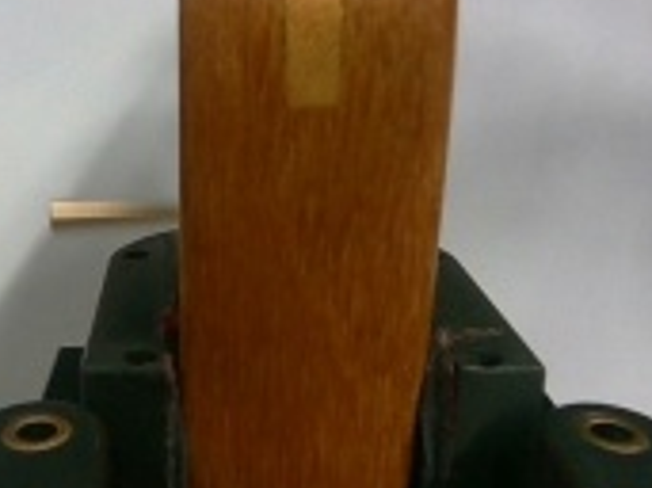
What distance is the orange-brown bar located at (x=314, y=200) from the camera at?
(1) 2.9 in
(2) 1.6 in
(1) 2.9 in

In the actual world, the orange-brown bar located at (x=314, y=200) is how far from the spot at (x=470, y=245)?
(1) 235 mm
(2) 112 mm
(1) 235 mm

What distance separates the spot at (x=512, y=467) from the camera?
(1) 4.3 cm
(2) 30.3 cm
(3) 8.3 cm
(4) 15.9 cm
(3) 8.3 cm

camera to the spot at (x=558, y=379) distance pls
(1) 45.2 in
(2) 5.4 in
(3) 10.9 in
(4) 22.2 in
(3) 10.9 in

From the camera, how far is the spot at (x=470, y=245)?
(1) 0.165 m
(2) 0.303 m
(2) 0.303 m

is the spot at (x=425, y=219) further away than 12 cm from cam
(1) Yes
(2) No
(2) No

